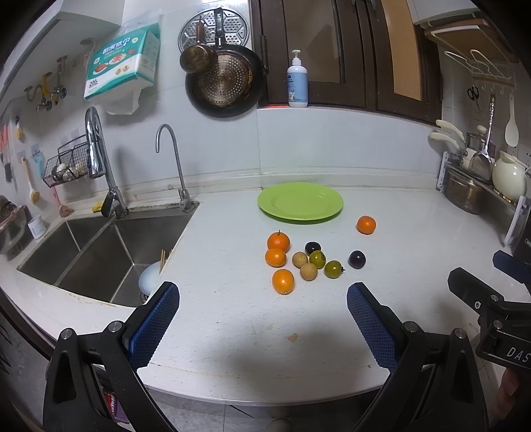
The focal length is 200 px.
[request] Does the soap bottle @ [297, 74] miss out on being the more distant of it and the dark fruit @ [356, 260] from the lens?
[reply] No
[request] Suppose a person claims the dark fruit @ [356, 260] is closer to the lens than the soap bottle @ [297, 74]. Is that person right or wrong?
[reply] Right
